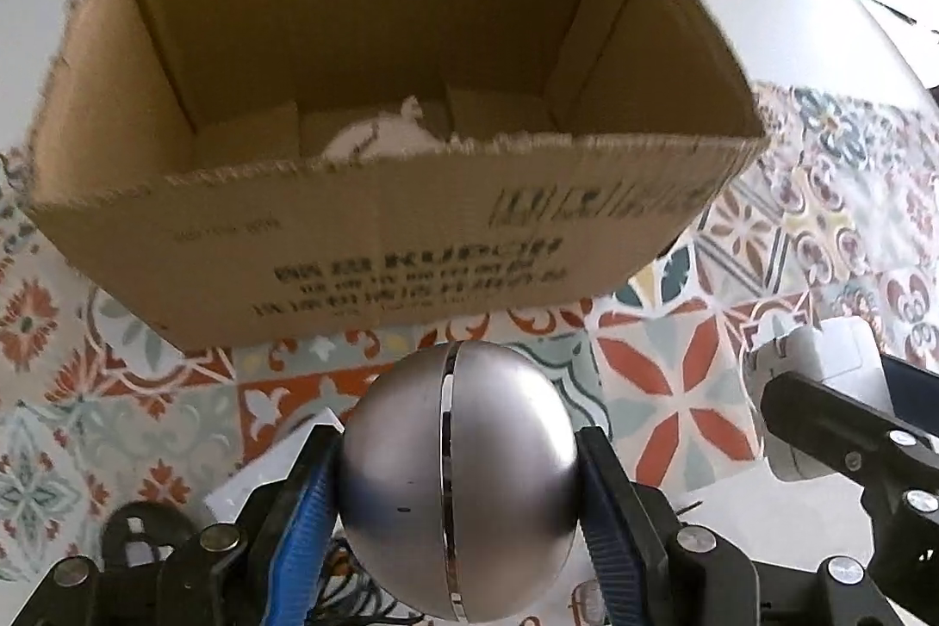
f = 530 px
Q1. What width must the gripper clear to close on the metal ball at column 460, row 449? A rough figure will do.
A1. Somewhere near 5 cm.

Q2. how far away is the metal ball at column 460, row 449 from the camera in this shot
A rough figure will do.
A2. The depth is 9 cm.

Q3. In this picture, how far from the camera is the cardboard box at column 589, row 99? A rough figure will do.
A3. Roughly 26 cm from the viewpoint.

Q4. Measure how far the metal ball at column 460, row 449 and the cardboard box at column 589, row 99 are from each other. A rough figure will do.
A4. Estimated: 23 cm.

